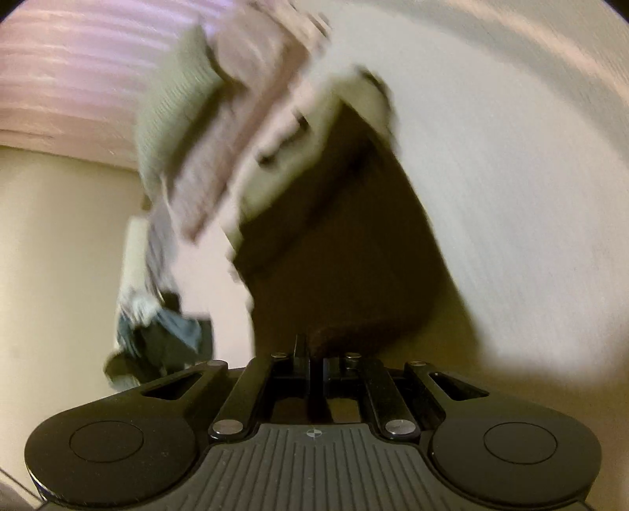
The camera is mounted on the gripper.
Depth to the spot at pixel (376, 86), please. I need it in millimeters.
That's 289 mm.
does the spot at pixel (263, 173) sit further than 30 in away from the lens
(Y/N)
N
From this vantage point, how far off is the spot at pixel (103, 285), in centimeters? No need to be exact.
Depth: 124 cm.
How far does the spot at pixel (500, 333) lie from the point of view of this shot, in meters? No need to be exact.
Depth: 0.17 m.
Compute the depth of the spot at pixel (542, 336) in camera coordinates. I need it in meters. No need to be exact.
The depth is 0.14 m.
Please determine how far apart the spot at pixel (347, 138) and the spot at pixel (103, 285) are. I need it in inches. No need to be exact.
Close to 58 in.
